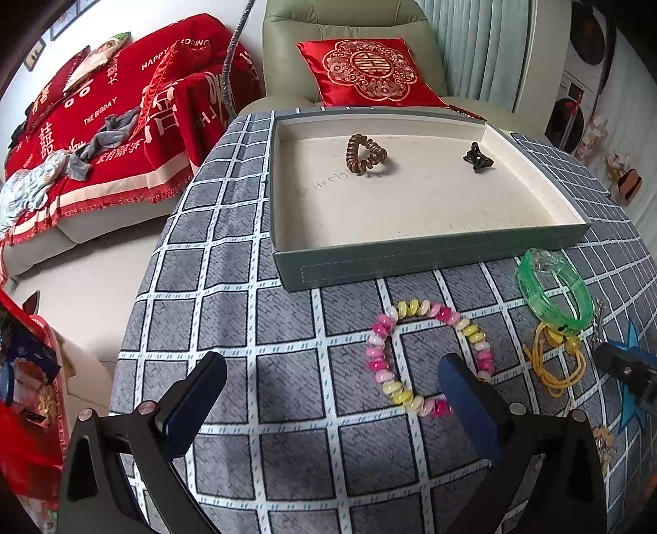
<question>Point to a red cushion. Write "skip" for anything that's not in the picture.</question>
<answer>(365, 70)</answer>
